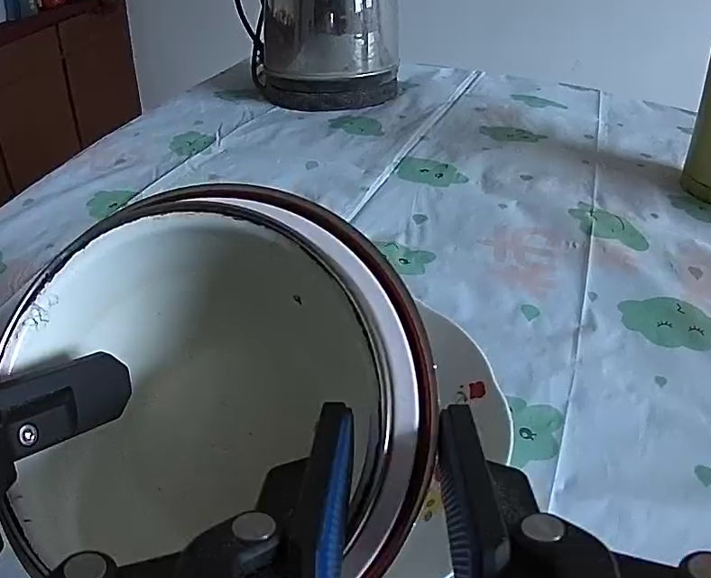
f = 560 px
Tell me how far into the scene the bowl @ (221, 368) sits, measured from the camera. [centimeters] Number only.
16.2
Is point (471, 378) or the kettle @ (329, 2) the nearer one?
point (471, 378)
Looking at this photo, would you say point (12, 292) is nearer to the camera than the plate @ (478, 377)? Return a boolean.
false
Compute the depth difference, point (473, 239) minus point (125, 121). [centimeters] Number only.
-194.7
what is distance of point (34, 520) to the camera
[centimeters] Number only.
12.0
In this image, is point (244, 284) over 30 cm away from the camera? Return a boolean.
false
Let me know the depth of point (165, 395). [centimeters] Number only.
16.1
